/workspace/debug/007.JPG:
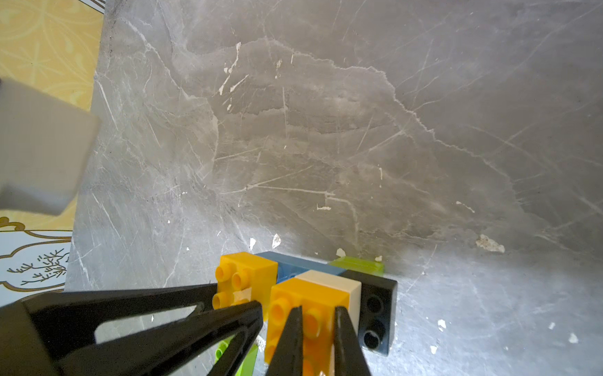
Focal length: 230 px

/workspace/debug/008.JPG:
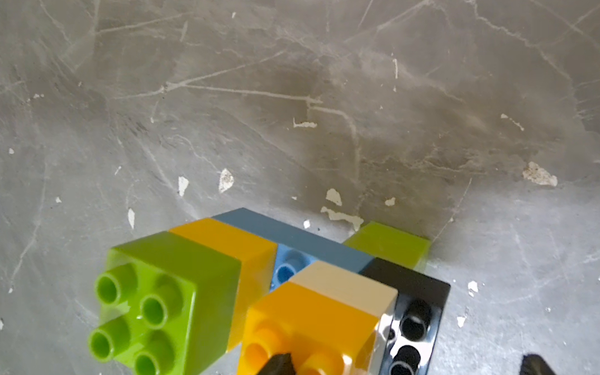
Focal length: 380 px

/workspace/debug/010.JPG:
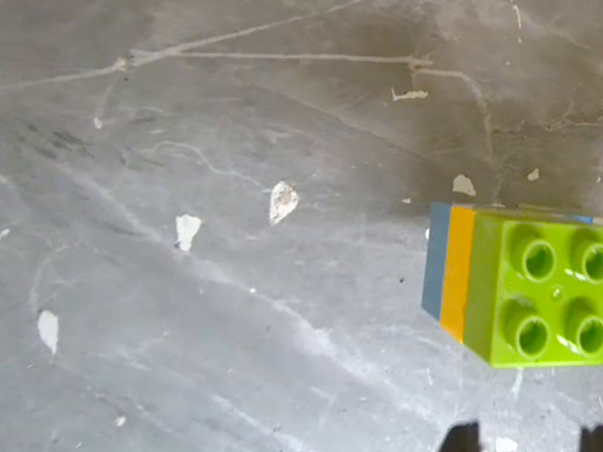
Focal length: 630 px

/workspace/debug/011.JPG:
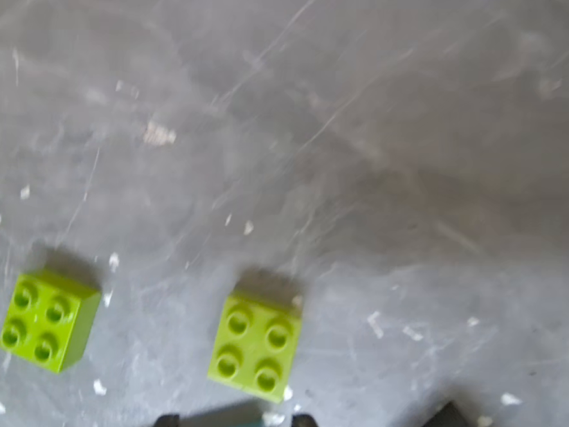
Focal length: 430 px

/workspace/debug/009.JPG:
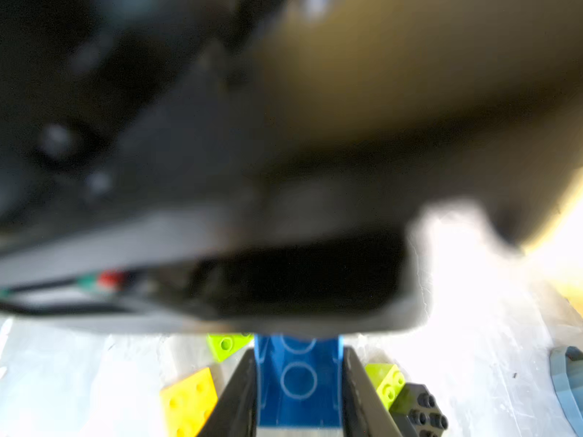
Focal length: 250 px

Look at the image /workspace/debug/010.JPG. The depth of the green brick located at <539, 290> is 16 cm.
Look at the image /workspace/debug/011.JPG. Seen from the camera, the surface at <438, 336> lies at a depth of 20 cm.
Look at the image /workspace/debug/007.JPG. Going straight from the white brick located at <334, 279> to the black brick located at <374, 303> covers 2 cm.
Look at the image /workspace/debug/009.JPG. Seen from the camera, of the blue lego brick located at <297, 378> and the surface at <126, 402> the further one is the surface at <126, 402>.
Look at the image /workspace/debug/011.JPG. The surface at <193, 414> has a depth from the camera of 20 cm.
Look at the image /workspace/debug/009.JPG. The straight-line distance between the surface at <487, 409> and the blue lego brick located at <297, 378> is 36 cm.
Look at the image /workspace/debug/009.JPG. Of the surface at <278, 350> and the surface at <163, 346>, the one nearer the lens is the surface at <278, 350>.
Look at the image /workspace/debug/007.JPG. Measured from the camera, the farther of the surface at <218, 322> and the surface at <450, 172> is the surface at <450, 172>.
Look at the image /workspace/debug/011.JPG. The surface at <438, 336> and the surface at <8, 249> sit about 20 cm from each other.
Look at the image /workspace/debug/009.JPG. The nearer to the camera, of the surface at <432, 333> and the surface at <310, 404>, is the surface at <310, 404>.
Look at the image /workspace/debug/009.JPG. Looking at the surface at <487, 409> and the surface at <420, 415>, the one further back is the surface at <487, 409>.
